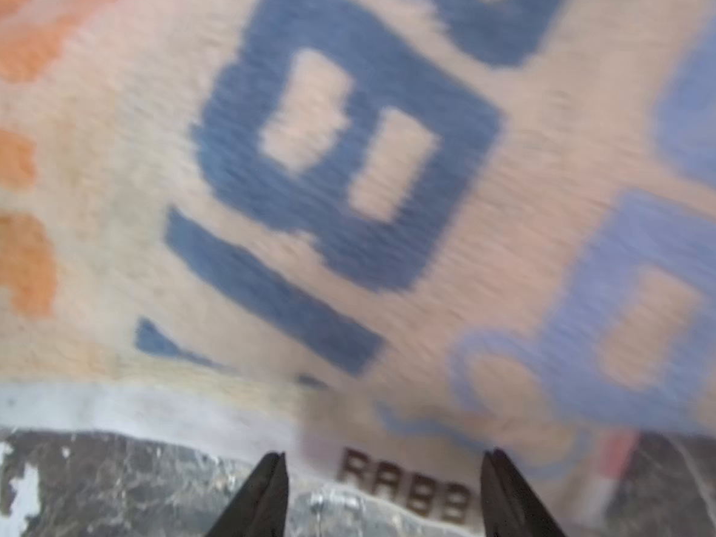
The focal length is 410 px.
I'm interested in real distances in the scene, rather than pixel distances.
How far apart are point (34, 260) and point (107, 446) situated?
69 millimetres

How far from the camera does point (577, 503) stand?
0.102m

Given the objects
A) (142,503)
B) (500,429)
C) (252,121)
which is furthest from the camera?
(142,503)

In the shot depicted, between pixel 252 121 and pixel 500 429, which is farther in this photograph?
pixel 500 429

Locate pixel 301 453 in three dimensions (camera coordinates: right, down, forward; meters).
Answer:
(-0.013, 0.041, 0.102)

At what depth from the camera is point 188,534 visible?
12.7 cm

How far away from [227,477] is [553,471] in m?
0.087

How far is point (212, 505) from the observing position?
4.88 inches

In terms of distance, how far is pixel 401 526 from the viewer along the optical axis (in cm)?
11.3

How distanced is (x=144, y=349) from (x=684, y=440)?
126 millimetres

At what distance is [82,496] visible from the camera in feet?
0.434

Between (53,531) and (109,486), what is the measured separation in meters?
0.026

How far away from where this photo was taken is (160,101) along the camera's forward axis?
0.233 ft

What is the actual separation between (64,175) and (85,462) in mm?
91

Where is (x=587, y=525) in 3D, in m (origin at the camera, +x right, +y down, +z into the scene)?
(0.058, 0.060, 0.103)

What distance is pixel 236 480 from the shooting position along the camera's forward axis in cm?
12.1

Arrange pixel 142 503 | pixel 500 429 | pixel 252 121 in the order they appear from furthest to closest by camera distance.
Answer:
1. pixel 142 503
2. pixel 500 429
3. pixel 252 121

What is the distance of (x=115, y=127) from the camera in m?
0.074

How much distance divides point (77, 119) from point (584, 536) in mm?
142

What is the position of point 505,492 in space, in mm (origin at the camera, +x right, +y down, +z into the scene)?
(28, 40, 79)

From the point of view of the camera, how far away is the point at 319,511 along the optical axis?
0.117 metres

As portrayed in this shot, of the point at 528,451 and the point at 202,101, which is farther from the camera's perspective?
the point at 528,451

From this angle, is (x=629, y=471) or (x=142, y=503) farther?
(x=142, y=503)
